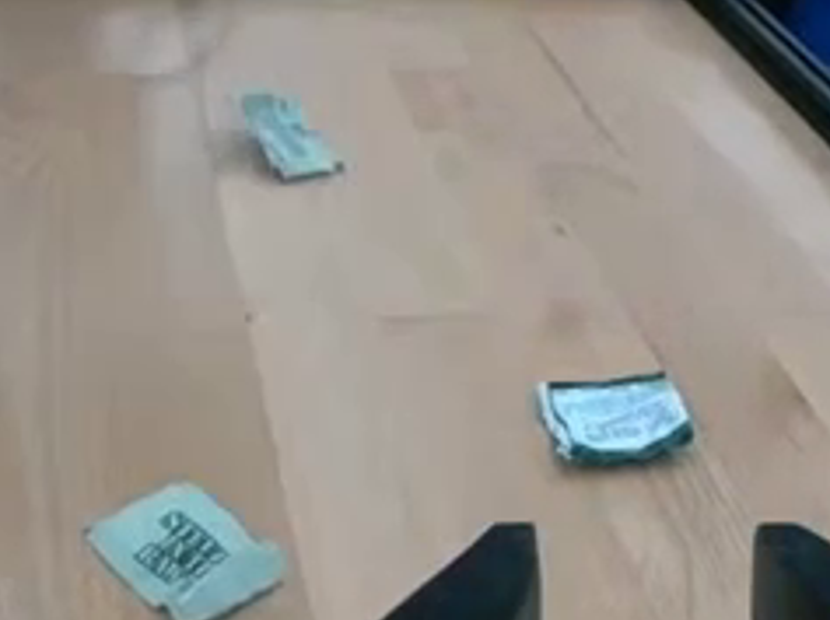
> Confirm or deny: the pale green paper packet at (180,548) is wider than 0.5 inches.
Yes
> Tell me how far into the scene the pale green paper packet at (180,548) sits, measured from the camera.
12 inches
